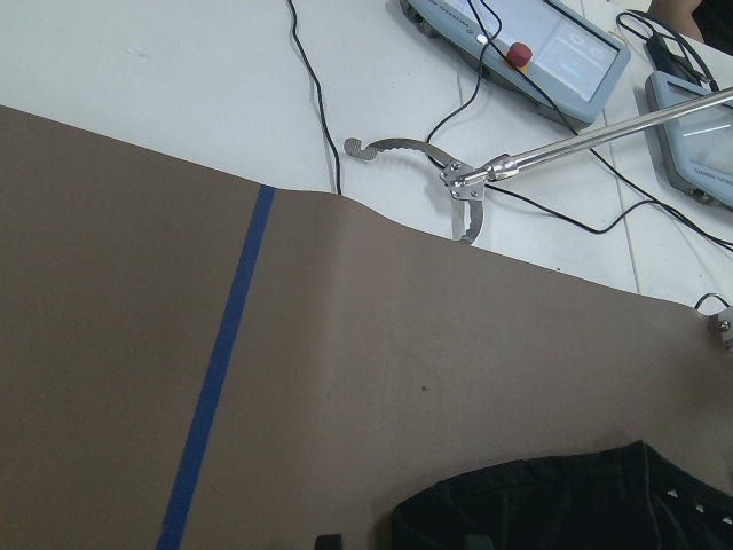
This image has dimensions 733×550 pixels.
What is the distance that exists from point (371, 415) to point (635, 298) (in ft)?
0.798

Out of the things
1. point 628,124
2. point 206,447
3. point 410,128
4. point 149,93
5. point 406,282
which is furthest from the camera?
point 628,124

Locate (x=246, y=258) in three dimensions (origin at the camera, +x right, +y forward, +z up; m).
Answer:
(-0.074, 0.326, 0.012)

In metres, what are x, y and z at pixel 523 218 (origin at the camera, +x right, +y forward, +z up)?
(0.170, 0.579, 0.065)

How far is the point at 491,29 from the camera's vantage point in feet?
2.218

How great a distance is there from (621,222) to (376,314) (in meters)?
0.424

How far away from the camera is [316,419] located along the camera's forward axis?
0.292 m

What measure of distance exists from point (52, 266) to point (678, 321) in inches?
17.19

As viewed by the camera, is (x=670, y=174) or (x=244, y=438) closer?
(x=244, y=438)

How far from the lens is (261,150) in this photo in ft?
1.667

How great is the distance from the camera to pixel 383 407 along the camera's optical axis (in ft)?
1.010

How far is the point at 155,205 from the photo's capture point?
1.064ft

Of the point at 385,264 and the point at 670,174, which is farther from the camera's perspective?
the point at 670,174

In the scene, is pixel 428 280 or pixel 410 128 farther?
pixel 410 128

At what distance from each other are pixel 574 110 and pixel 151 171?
52.8 centimetres

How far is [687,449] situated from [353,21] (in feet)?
1.872

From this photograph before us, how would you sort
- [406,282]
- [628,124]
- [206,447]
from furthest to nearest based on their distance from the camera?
[628,124] > [406,282] > [206,447]

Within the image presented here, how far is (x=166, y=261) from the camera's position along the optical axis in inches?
12.17

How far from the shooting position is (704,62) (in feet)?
2.963

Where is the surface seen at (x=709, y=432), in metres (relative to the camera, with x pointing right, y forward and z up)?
(0.243, 0.376, -0.110)

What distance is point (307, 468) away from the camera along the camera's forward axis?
0.278 metres

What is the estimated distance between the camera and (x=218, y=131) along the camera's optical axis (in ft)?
1.651

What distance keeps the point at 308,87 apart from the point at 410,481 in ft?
1.407
